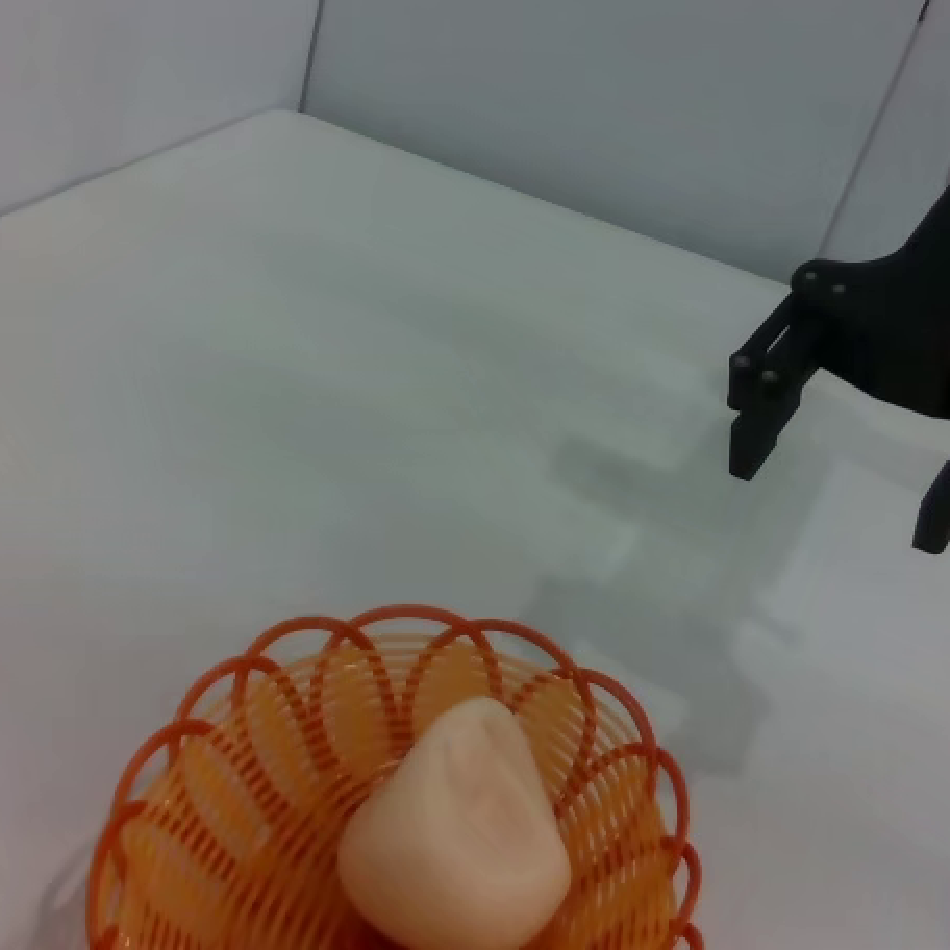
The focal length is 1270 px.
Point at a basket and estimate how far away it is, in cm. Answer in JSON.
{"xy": [205, 786], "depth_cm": 30.6}
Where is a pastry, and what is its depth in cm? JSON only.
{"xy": [453, 836], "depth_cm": 28.4}
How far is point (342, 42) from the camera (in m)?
0.920
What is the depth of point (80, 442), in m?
0.483
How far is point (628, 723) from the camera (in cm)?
39.0
